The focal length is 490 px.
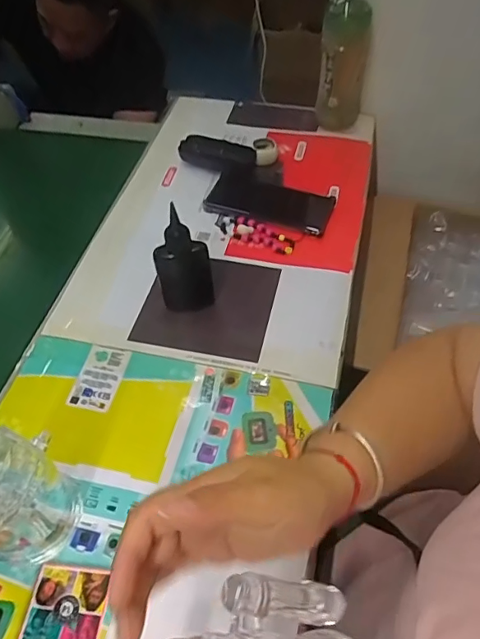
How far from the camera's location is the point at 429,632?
28.5cm

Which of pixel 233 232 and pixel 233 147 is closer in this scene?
pixel 233 232

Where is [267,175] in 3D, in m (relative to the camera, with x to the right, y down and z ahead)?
(0.039, -0.205, 0.709)

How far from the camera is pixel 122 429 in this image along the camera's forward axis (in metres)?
0.483

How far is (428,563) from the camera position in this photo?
30.8cm

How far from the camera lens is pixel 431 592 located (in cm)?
29.2

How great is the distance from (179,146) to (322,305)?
33.6 cm

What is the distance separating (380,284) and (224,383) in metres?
0.385

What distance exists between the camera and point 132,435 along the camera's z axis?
478mm

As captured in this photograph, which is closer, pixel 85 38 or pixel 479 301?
pixel 479 301

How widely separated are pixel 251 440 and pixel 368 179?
44.9cm

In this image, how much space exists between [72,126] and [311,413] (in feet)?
2.468

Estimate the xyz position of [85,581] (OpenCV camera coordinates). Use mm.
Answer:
(-126, 214, 401)

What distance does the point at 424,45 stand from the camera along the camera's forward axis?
70.8cm

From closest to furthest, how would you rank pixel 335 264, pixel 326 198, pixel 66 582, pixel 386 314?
pixel 66 582 < pixel 335 264 < pixel 326 198 < pixel 386 314

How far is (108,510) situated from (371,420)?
0.800 feet

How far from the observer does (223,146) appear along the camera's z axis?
72.3cm

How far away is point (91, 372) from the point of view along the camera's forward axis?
52.4 cm

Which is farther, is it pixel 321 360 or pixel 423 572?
pixel 321 360

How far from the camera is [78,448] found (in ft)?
1.539

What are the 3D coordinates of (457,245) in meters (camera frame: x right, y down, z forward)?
(0.367, -0.125, 0.829)

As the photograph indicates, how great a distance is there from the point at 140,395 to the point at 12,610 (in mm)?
208

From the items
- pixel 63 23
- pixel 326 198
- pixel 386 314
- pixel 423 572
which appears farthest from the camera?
pixel 63 23
